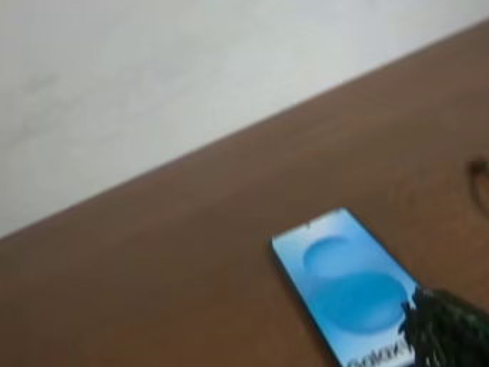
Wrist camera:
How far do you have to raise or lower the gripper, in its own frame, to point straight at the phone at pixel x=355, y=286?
down by 16 centimeters
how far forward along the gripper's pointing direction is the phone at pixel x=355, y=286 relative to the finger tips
18 centimeters
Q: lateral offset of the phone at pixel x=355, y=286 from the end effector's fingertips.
right by 11 centimeters
